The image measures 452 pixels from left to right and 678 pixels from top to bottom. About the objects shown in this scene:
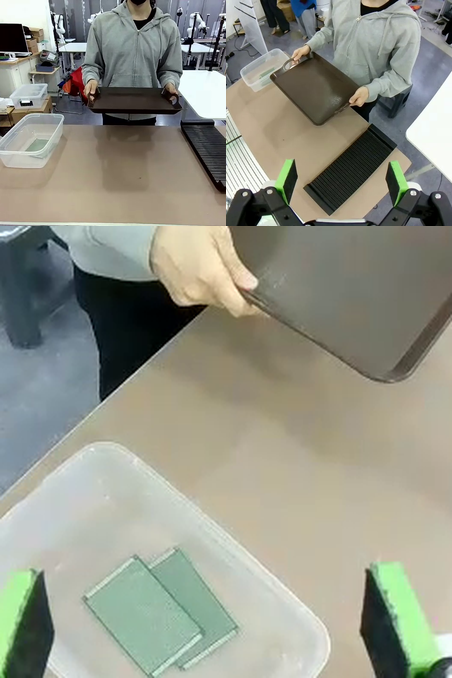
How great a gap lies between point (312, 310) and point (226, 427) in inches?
8.44

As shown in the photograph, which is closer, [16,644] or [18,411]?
[16,644]

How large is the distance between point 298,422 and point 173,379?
0.547ft

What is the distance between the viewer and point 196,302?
572 mm

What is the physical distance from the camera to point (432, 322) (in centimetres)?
58.6

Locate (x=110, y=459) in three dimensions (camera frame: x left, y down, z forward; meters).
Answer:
(0.120, 0.009, 0.637)

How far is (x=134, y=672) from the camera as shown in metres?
0.636

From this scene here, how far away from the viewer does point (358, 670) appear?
0.656 meters

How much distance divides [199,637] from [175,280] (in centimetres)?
37.6

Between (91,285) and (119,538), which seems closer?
(119,538)

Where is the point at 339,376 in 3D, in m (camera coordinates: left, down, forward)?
(-0.151, -0.099, 0.802)

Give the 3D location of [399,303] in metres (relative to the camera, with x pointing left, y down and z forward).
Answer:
(-0.179, -0.149, 0.601)

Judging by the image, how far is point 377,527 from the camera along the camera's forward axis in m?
0.723

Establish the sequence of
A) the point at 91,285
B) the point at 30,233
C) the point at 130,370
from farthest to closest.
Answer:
1. the point at 30,233
2. the point at 130,370
3. the point at 91,285

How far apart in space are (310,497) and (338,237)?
0.303 meters

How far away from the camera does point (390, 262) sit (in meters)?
0.626

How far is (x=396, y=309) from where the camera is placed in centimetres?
59.8

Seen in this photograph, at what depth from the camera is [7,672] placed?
112 mm

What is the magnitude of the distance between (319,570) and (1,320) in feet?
4.821

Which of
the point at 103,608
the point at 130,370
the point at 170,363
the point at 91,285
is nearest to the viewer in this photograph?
the point at 103,608

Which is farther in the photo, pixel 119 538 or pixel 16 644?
pixel 119 538

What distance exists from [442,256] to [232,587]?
43.8 cm

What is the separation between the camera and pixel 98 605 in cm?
66.1
